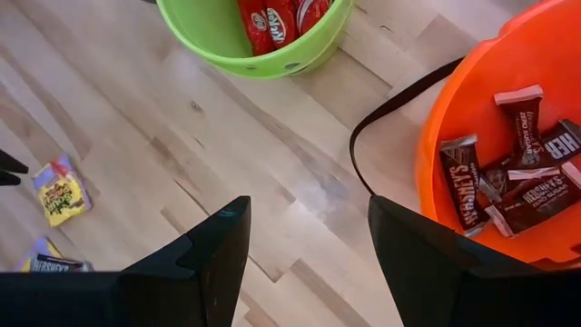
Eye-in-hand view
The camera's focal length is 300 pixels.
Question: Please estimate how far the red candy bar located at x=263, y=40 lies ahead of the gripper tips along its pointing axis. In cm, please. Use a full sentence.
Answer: Along the gripper's pointing direction, the red candy bar located at x=263, y=40 lies ahead of the fingertips by 21.3 centimeters.

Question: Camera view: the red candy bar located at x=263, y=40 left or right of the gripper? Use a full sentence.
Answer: In this image, the red candy bar located at x=263, y=40 sits on the gripper's left.

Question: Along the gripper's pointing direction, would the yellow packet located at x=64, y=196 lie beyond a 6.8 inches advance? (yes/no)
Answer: Yes.

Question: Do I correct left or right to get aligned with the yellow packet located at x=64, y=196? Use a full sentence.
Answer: The lateral correction needed for the yellow packet located at x=64, y=196 is to the left.

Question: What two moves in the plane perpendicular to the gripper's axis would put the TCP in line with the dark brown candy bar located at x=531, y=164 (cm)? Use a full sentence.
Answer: Aligning the claw with the dark brown candy bar located at x=531, y=164 in the end effector's frame takes 18.0 centimeters to the right and 2.7 centimeters down.

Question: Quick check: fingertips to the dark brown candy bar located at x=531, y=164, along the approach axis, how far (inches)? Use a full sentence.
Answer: In the pointing direction, the distance still to close between the jaws and the dark brown candy bar located at x=531, y=164 is 4.7 inches.

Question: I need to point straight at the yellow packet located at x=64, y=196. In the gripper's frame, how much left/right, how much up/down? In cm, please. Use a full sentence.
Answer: In the gripper frame, pointing the fingers straight at the yellow packet located at x=64, y=196 calls for a shift of 31.2 centimeters to the left and 12.5 centimeters down.

